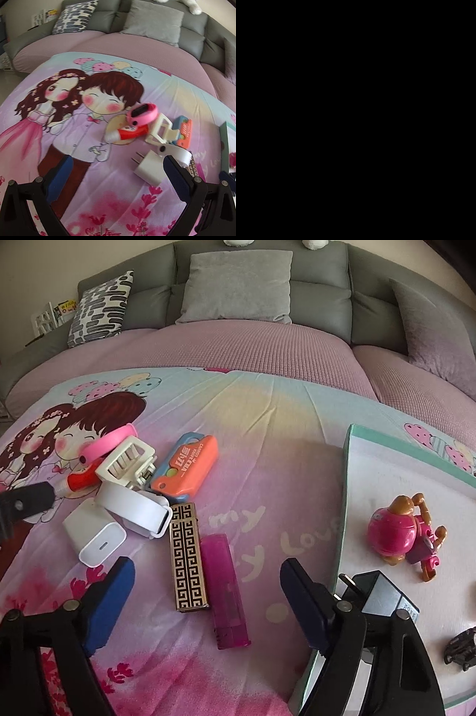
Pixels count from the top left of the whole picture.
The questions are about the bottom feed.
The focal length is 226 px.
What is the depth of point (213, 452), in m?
0.195
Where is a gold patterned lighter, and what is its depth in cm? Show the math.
Position in the image: (189, 557)
Edge pixels: (171, 559), (200, 555)
Span in the image = √((200 − 171)² + (559 − 555)²) = 29 px
Physical span ≈ 2.0 cm
Depth = focal length × physical span ÷ span in the image = 226 × 2.0 ÷ 29 = 15.6 cm
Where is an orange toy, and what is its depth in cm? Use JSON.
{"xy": [189, 465], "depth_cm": 18.3}
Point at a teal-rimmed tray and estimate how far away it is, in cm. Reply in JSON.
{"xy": [346, 496], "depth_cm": 13.3}
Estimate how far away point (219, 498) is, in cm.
18.3
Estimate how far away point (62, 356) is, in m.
0.756
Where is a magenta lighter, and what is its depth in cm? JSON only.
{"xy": [227, 595], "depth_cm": 13.2}
